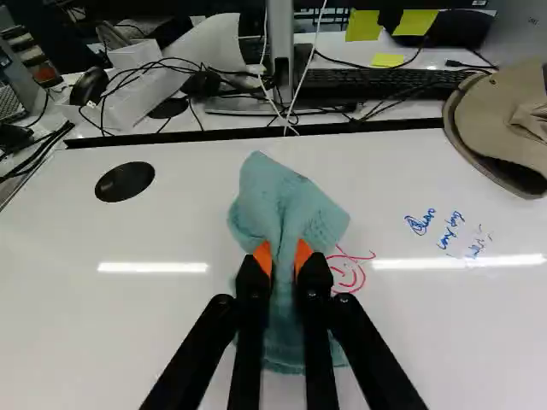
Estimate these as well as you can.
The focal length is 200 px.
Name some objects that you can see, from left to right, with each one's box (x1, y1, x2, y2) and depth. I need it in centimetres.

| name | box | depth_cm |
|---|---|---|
| black computer mouse | [69, 67, 109, 106] | 40.0 |
| black computer mouse | [95, 161, 155, 202] | 31.6 |
| black computer mouse | [180, 71, 221, 98] | 45.2 |
| black keyboard | [297, 68, 473, 103] | 40.3 |
| yellow sticky note | [345, 9, 382, 42] | 40.6 |
| yellow sticky note | [372, 53, 404, 67] | 55.8 |
| yellow sticky note | [392, 9, 438, 36] | 41.1 |

